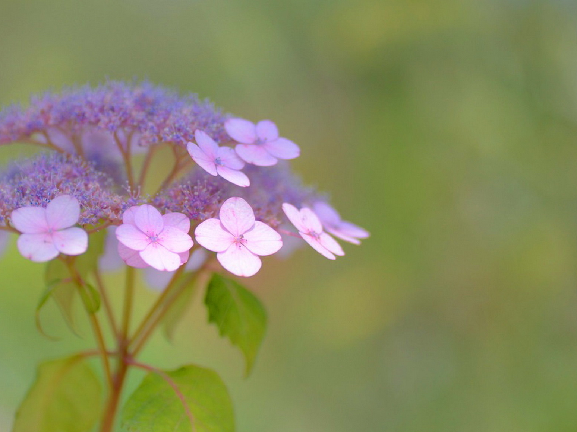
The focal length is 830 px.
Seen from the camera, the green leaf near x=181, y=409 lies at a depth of 9.5 inches.
